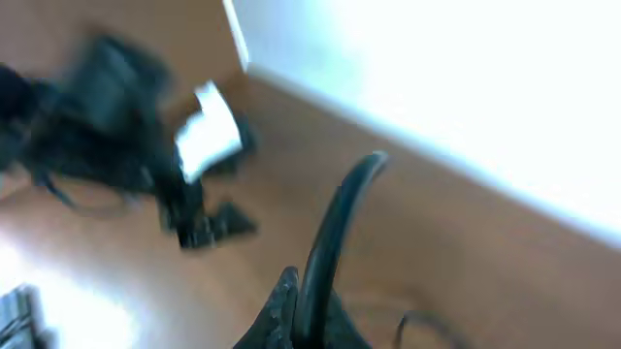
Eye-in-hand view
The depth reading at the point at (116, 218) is 663 mm.
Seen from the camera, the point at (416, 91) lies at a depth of 606 mm.
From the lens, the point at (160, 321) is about 490 mm away.
